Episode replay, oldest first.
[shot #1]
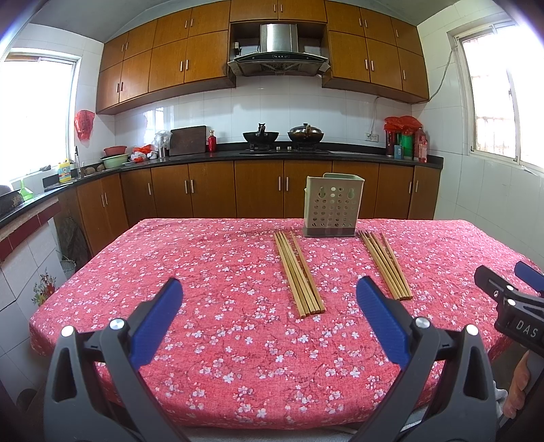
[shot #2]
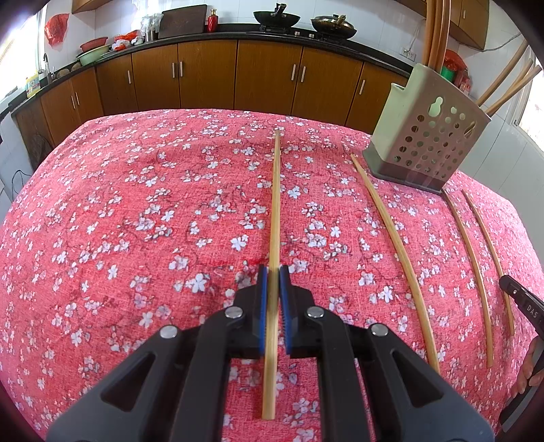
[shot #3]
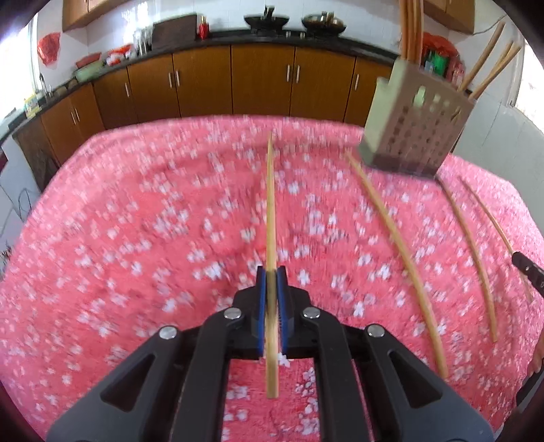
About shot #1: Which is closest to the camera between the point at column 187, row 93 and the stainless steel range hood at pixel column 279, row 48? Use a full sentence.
The point at column 187, row 93 and the stainless steel range hood at pixel column 279, row 48 differ in depth, and the closer of them is the stainless steel range hood at pixel column 279, row 48.

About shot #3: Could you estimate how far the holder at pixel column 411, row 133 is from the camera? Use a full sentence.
The holder at pixel column 411, row 133 sits 19 cm from the camera.

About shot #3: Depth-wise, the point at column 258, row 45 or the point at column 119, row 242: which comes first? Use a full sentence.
When the point at column 258, row 45 and the point at column 119, row 242 are compared by distance to the camera, the closer is the point at column 119, row 242.

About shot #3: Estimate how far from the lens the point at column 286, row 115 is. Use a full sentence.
From where the picture was taken, the point at column 286, row 115 is about 127 cm away.

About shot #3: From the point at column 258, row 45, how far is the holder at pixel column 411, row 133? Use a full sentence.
Taking depth into account, the point at column 258, row 45 and the holder at pixel column 411, row 133 are 118 cm apart.

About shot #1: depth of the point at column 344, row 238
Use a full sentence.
The camera's distance to the point at column 344, row 238 comes out to 48 cm.

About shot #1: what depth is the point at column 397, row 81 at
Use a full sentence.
Measured from the camera, the point at column 397, row 81 is 140 cm away.

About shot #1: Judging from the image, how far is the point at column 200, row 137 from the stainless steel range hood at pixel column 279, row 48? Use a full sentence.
A straight line from the point at column 200, row 137 to the stainless steel range hood at pixel column 279, row 48 would be 119 cm long.

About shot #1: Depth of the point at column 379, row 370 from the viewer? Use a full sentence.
Seen from the camera, the point at column 379, row 370 lies at a depth of 16 cm.

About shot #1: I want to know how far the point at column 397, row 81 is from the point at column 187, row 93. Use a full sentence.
The estimated distance from the point at column 187, row 93 to the point at column 397, row 81 is 215 cm.

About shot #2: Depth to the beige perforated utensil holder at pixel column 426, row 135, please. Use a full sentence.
Looking through the camera, the beige perforated utensil holder at pixel column 426, row 135 is about 16 cm away.

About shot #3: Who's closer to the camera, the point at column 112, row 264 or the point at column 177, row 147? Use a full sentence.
Between the point at column 177, row 147 and the point at column 112, row 264, the nearer to the camera turns out to be the point at column 112, row 264.

